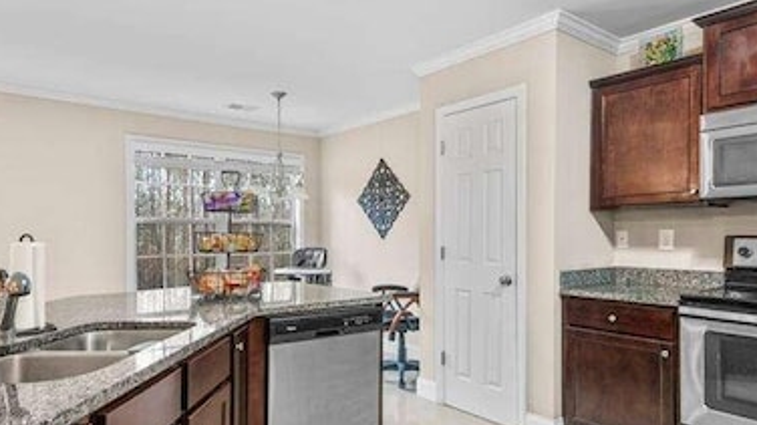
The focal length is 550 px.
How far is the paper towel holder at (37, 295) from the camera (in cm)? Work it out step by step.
Edge pixels: (28, 232), (36, 332)
Actual span: about 32.4 cm
Span in the image = sqrt((36 - 28)^2 + (332 - 232)^2) = 100 px
Depth = focal length * actual span / span in the image = 550 * 32.4 / 100 = 178.2 cm
